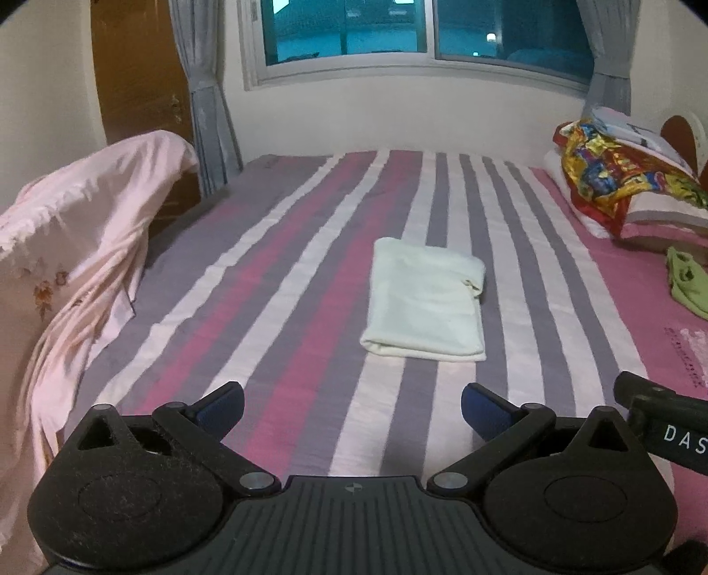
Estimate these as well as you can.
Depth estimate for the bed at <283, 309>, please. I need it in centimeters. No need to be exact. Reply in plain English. 57 cm from the camera.
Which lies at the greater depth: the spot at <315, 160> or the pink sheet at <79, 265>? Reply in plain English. The spot at <315, 160> is more distant.
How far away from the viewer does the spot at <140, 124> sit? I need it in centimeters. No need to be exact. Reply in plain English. That's 146 cm.
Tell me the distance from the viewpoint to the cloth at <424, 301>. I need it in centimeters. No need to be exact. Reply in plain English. 52 cm.
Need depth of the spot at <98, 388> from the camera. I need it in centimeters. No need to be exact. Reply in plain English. Roughly 43 cm.
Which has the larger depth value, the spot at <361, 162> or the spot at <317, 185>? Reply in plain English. The spot at <361, 162> sits farther back.
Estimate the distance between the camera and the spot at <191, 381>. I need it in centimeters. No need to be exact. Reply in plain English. Somewhere near 45 cm.
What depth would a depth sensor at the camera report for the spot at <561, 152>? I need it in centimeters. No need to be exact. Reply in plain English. Somewhere near 99 cm.
